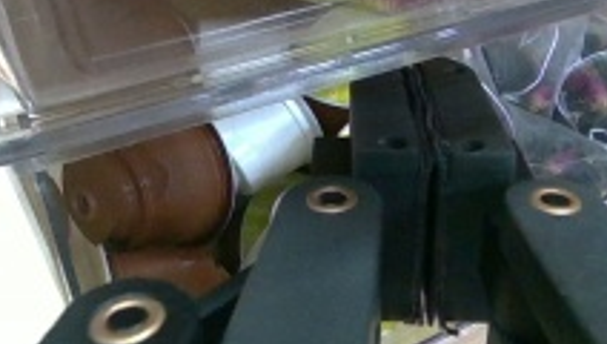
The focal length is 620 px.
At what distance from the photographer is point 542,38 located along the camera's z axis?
0.242 metres

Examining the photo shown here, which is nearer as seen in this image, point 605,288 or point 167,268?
point 605,288

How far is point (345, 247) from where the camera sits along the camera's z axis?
0.232 ft

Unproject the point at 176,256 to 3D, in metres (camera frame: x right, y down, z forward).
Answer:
(-0.034, 0.023, 0.178)

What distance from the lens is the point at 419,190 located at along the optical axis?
0.278 feet

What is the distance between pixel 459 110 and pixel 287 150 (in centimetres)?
10.7

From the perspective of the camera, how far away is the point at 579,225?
7.1 cm

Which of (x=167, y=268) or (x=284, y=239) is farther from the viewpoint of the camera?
(x=167, y=268)

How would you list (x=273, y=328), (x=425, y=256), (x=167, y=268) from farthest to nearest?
(x=167, y=268), (x=425, y=256), (x=273, y=328)

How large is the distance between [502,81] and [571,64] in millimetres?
37

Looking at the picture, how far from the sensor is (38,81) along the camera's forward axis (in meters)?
0.142

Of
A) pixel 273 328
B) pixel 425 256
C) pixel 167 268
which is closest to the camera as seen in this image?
pixel 273 328

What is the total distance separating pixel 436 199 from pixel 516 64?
0.172 meters

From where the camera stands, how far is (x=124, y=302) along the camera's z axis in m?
0.066

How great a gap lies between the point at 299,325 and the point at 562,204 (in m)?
0.039

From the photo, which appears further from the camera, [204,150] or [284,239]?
[204,150]

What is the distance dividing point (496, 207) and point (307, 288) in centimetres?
3.1

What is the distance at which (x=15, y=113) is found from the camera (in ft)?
0.469

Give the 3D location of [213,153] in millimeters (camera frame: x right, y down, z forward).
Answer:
(-26, -6, 191)

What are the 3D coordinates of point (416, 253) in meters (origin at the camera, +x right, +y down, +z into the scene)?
(0.016, 0.011, 0.088)

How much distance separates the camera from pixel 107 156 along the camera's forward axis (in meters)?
0.180

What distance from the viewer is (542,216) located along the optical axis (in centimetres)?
7.3

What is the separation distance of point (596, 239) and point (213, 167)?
0.448ft
